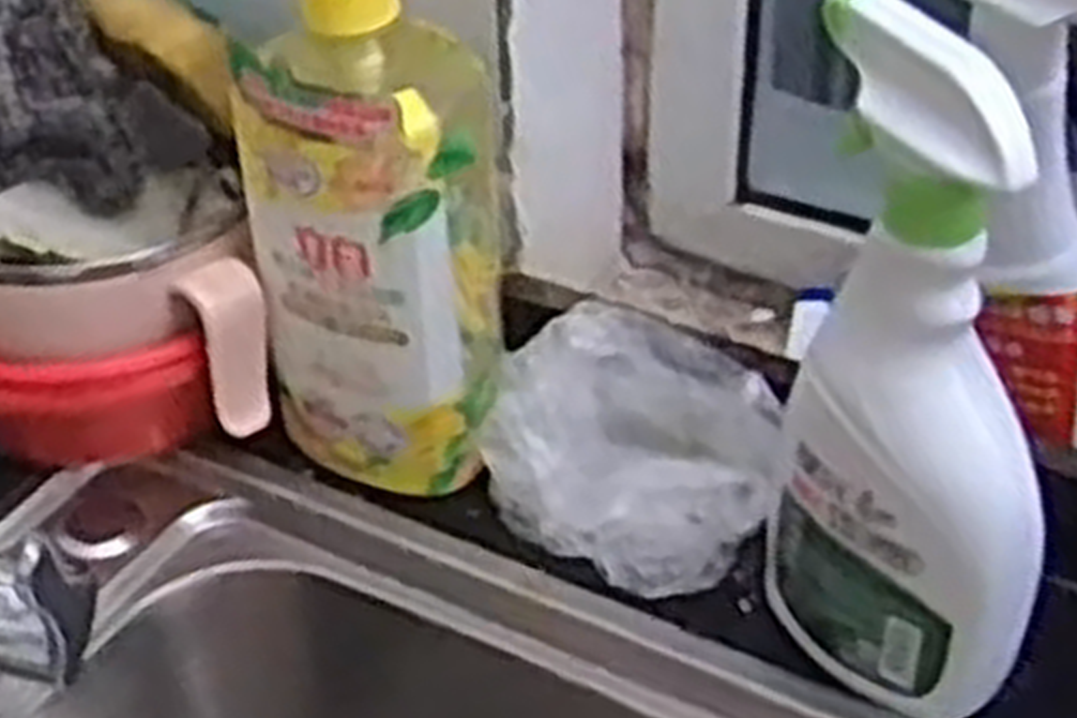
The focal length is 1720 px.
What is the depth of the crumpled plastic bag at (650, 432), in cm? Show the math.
Edges: (503, 364), (775, 508)
True size ~ 12.6 cm
Size in pixels = sqrt((775 - 503)**2 + (508 - 364)**2) = 308 px
Depth = focal length * true size / size in pixels = 1720 * 12.6 / 308 = 70.4 cm
